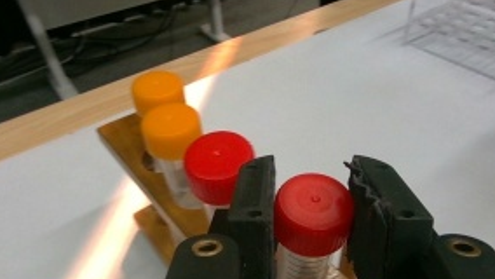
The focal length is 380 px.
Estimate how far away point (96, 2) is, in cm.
151.1
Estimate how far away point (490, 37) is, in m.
0.409
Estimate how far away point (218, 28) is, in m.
1.833
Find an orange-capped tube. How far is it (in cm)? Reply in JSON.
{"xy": [169, 122], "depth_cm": 13.4}
